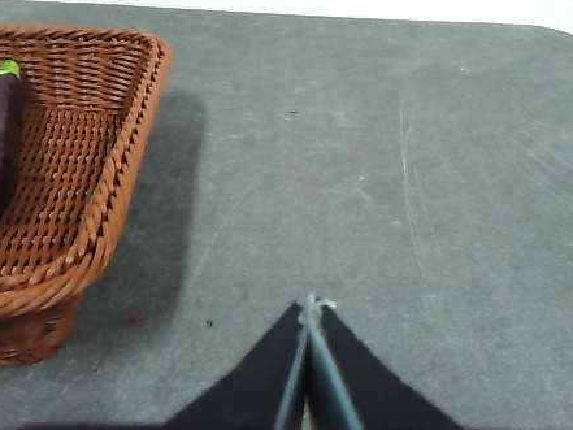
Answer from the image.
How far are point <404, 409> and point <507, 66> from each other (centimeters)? 60.8 centimeters.
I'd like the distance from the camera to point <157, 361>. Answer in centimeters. 26.8 centimeters.
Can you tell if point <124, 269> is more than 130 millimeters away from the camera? Yep.
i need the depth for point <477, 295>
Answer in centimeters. 31.5 centimeters.
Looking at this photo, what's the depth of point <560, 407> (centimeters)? 25.9 centimeters.
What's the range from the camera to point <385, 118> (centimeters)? 48.9 centimeters.
